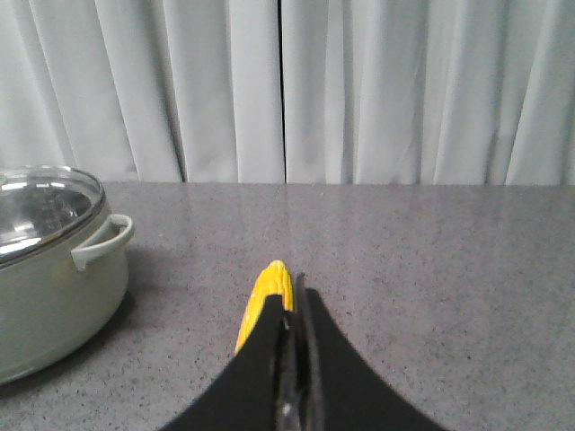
- Q: lateral offset of the bright yellow husked corn cob from the end effector's fingertips. Measure in mm. Positive means right.
= -17
- Work out how far the bright yellow husked corn cob is from the camera's viewpoint. Measure in mm.
= 489
